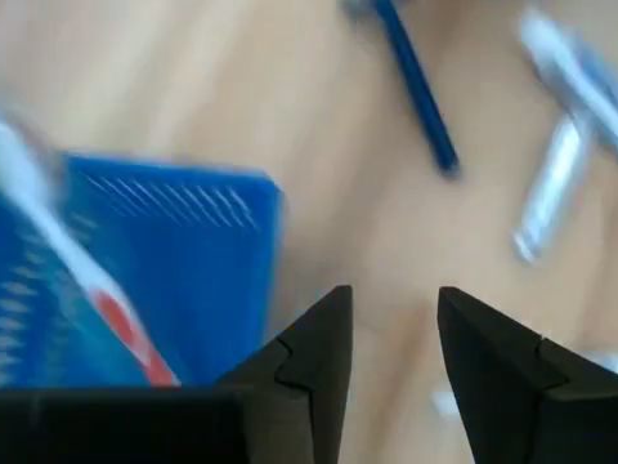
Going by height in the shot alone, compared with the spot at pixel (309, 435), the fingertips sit higher.
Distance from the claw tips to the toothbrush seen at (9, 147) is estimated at 6 inches.
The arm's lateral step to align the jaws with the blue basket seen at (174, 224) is 4 inches left.
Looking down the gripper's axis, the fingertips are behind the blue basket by 4 inches.
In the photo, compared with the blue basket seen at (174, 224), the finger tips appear lower.
